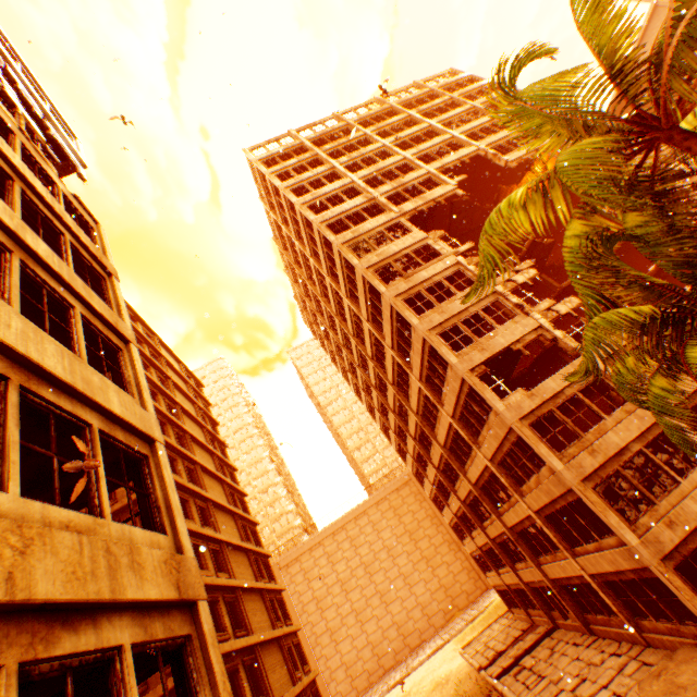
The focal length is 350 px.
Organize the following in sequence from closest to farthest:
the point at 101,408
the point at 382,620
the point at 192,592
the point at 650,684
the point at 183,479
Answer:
the point at 192,592 → the point at 101,408 → the point at 650,684 → the point at 183,479 → the point at 382,620

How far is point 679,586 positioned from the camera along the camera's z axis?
11.1m

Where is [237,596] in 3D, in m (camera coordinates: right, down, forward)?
(-6.63, 14.86, 20.91)

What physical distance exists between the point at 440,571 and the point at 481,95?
59.0 m

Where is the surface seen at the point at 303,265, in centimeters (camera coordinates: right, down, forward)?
(-445, -821, 3434)

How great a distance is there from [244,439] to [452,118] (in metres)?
66.9

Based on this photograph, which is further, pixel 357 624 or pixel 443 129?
pixel 357 624

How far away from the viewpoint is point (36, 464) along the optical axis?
613 cm

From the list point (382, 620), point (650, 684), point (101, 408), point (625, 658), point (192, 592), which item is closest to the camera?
point (192, 592)

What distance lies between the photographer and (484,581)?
47.8 m

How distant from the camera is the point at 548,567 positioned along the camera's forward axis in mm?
18828

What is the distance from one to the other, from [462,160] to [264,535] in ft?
214

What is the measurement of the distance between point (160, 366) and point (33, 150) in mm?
22632

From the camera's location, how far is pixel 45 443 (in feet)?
19.5

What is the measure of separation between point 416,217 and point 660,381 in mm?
22524

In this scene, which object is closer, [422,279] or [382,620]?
[422,279]

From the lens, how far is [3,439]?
373 cm

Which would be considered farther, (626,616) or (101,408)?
(626,616)

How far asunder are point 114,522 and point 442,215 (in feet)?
106

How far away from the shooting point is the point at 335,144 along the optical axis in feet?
102

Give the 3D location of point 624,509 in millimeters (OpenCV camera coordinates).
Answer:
(14371, 8362, 18141)

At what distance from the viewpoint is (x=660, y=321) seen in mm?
4867

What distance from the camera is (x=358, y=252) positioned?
81.2 ft
